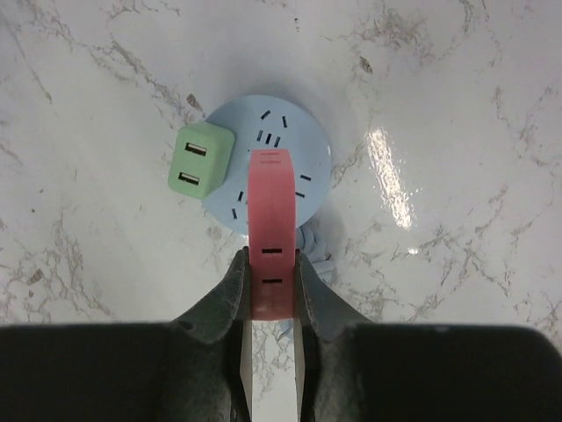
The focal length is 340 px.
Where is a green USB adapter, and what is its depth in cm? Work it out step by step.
Position in the image: (202, 158)
Opposite edges: (190, 196), (210, 124)
Size in the image = √((210 - 190)² + (196 - 124)²) = 75 px
Real size ≈ 4.5 cm
Distance from the camera = focal length × real size / size in the image = 340 × 4.5 / 75 = 20.4 cm
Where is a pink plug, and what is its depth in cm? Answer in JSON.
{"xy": [270, 211], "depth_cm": 11.8}
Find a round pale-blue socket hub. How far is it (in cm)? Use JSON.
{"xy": [298, 149], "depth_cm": 23.3}
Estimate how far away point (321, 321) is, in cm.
7.6
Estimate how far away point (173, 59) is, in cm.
25.3
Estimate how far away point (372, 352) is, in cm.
3.3
